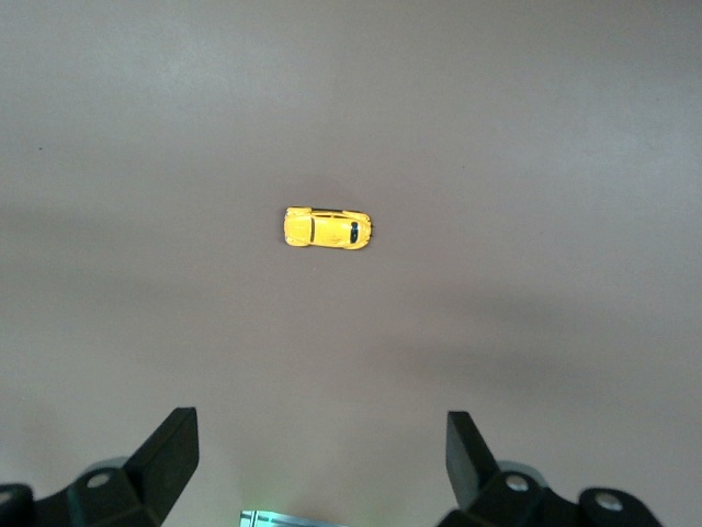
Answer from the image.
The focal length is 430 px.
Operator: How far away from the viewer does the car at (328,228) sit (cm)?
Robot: 50cm.
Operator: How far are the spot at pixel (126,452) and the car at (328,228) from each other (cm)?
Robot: Roughly 46cm.
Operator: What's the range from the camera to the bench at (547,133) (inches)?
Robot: Roughly 20in.
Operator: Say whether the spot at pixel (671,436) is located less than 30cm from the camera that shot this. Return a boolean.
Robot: False
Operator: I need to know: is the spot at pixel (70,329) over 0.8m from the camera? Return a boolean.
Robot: False
